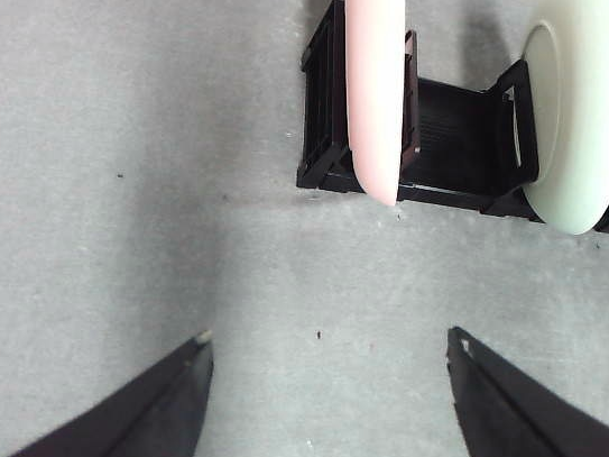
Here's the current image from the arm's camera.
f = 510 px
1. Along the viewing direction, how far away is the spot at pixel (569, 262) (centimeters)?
46.4
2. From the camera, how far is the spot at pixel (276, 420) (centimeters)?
35.2
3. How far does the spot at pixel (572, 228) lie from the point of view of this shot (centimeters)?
35.8
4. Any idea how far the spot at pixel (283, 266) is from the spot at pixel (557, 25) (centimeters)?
26.0
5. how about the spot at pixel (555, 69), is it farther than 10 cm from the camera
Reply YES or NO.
YES.
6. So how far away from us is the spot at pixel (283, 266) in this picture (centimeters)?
38.3
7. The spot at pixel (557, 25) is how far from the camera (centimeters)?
34.7
